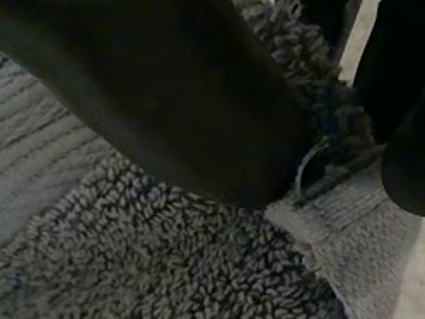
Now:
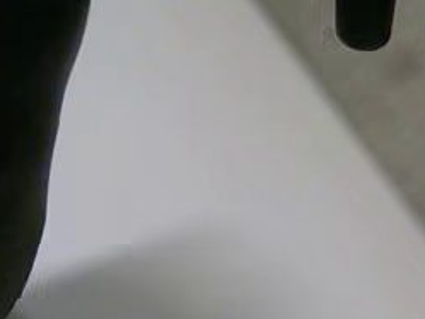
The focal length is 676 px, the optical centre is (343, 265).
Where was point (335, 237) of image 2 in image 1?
out of view
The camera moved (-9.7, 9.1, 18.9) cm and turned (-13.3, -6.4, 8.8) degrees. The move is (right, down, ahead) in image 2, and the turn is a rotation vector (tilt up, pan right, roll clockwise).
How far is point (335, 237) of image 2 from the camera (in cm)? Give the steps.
Same point in image 1: out of view, so can't triangulate
Depth by eye ≈ 44.0 cm
